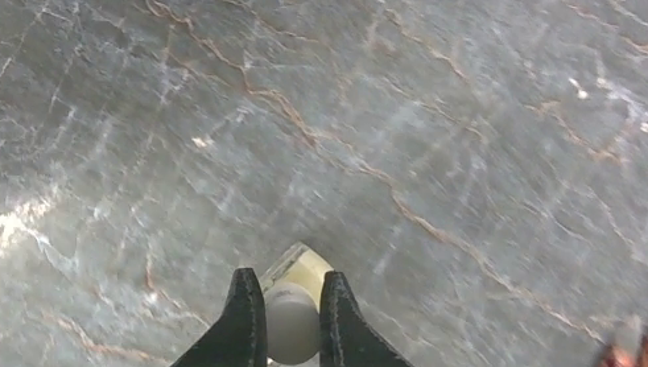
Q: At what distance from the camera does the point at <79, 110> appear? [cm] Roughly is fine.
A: 20 cm
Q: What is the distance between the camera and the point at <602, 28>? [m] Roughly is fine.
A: 0.24 m
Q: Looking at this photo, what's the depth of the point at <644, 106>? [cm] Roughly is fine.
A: 24 cm
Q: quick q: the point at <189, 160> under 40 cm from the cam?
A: yes
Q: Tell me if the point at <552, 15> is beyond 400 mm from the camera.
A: no
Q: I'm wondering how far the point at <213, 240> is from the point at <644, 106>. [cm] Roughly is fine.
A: 18 cm
